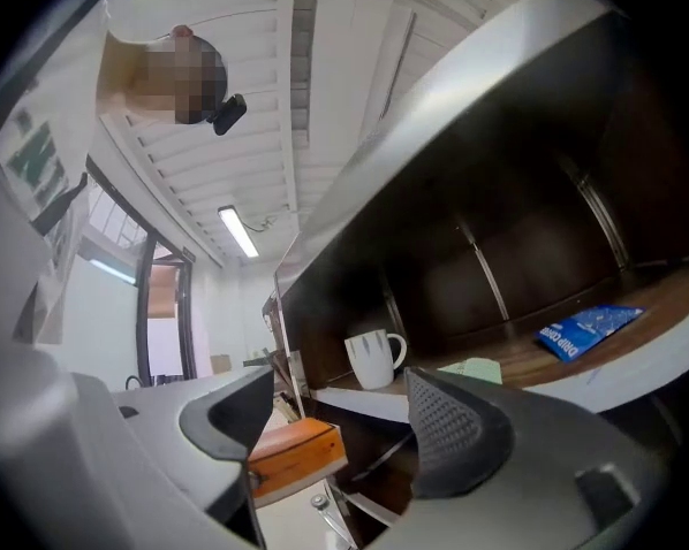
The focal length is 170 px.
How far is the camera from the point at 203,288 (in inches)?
93.96

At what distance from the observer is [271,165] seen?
183.8 cm

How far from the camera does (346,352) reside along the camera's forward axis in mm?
476

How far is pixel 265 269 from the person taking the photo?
11.352 ft

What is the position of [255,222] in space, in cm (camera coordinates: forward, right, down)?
(266.9, -149.1, -88.7)

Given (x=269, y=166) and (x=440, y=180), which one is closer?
(x=440, y=180)

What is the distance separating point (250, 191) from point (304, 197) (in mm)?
802

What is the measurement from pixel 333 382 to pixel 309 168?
2418mm

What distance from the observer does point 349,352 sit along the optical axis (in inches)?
10.92

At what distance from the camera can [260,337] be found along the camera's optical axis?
2986mm

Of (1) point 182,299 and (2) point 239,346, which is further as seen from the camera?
(2) point 239,346

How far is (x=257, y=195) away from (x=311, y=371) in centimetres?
252.5

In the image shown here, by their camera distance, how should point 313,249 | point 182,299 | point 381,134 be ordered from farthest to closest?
1. point 182,299
2. point 313,249
3. point 381,134

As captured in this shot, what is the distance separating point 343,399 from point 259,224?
3080 mm

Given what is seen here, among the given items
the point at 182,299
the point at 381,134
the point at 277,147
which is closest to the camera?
the point at 381,134

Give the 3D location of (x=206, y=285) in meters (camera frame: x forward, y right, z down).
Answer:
(2.463, -2.308, 0.173)

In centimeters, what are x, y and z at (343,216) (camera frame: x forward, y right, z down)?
(21.1, -0.1, -7.2)

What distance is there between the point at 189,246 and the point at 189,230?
1.103 ft

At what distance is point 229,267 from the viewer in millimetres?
3161

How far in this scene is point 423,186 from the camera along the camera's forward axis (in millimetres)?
185

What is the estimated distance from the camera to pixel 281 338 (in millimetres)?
534

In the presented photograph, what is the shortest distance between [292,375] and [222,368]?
292.2cm

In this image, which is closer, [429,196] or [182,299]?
[429,196]
